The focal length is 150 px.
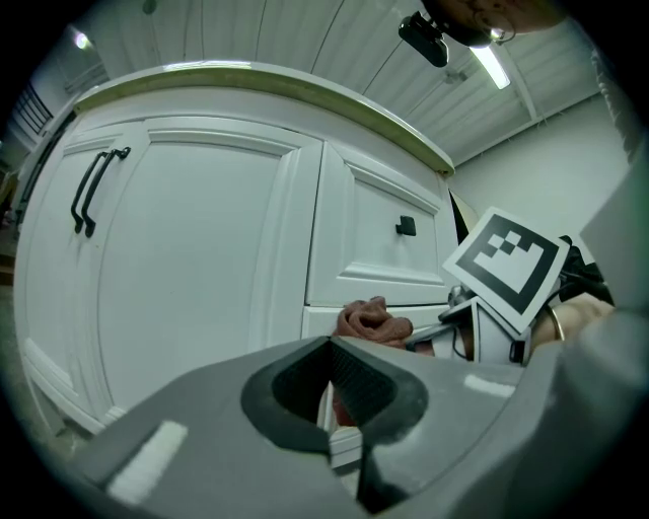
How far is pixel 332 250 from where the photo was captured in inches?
6.73

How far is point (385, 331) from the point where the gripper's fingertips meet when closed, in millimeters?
42

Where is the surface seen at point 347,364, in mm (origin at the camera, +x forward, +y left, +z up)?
(83, -13, -65)

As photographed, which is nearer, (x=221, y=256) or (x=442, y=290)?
(x=221, y=256)

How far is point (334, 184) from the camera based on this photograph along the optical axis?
0.606ft

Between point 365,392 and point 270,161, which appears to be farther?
point 270,161

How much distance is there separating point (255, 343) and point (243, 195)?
15.3 cm

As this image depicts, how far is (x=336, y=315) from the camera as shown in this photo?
156 mm

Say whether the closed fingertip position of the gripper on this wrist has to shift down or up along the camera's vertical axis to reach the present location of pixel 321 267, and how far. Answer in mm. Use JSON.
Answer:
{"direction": "up", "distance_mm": 45}

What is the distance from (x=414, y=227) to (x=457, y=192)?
2971 millimetres

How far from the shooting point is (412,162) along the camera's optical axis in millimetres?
272

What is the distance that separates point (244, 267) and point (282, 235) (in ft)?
0.16

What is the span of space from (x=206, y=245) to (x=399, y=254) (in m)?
0.24

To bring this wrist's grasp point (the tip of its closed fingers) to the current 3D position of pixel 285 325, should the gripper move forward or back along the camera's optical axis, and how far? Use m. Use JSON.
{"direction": "forward", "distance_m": 0.030}

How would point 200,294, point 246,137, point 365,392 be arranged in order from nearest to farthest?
1. point 365,392
2. point 200,294
3. point 246,137

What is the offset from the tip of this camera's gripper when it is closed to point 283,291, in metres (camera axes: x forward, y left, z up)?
(0.035, 0.049, 0.022)

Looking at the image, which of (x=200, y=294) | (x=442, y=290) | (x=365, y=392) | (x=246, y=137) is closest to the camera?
(x=365, y=392)

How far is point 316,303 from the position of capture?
0.15 m

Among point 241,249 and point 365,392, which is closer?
point 365,392

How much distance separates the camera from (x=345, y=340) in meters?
0.10

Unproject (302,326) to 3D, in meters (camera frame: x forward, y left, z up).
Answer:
(0.144, 0.023, -0.068)

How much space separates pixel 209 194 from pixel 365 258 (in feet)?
0.65

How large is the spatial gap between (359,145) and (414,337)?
0.914 ft

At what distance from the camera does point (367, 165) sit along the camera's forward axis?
20.9cm

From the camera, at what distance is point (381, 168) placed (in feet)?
0.72

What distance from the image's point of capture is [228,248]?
0.443 feet

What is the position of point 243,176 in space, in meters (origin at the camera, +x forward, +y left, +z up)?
(0.149, 0.093, 0.094)
